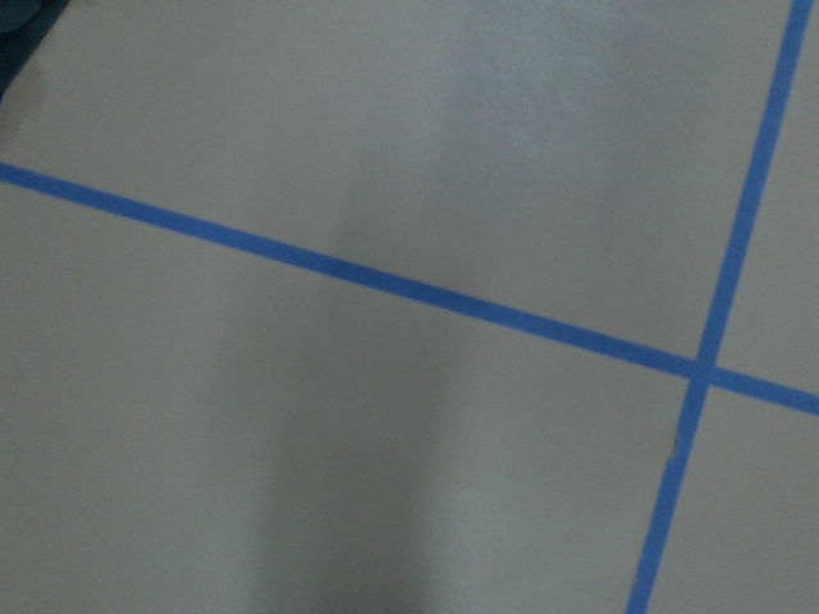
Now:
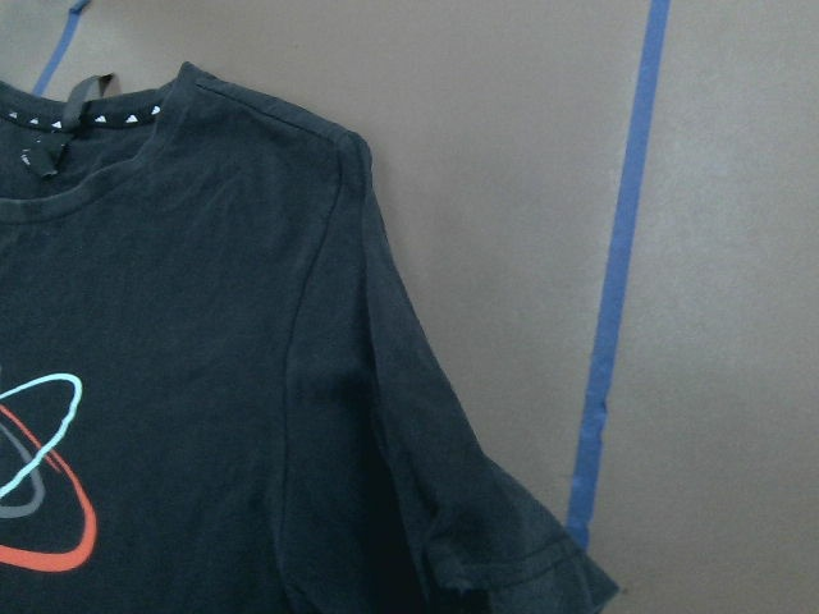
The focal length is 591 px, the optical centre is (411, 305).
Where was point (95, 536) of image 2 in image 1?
out of view
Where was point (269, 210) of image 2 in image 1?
out of view
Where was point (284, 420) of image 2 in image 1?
out of view
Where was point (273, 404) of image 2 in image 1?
out of view
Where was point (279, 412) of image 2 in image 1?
out of view
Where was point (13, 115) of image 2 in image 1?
out of view
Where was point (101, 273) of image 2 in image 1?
out of view
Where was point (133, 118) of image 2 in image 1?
out of view
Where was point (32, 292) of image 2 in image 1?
out of view
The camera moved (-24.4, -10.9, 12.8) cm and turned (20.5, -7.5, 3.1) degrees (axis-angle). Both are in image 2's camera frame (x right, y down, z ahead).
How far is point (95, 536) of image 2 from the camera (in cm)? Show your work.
Same point in image 1: out of view, so can't triangulate
Depth ≈ 28.1 cm
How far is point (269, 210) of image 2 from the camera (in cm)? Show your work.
Same point in image 1: out of view, so can't triangulate
Depth ≈ 33.1 cm
